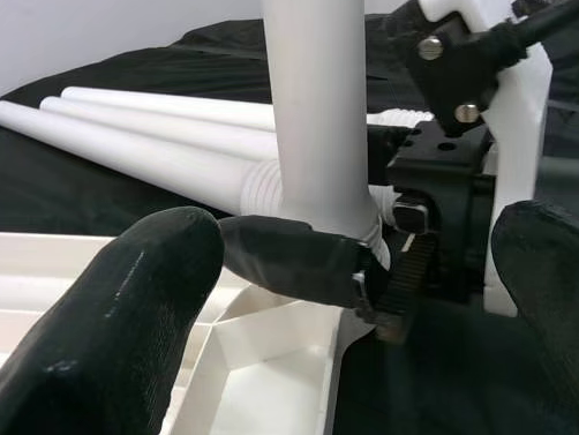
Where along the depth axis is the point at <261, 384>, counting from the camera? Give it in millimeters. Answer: About 188 millimeters
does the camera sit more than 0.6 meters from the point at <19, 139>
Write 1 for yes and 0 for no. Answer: 0
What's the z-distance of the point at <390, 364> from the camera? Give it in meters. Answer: About 0.195 meters
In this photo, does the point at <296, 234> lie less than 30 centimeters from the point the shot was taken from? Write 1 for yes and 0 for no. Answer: 1
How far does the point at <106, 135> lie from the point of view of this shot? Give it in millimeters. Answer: About 368 millimeters
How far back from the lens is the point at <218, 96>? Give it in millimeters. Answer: About 465 millimeters
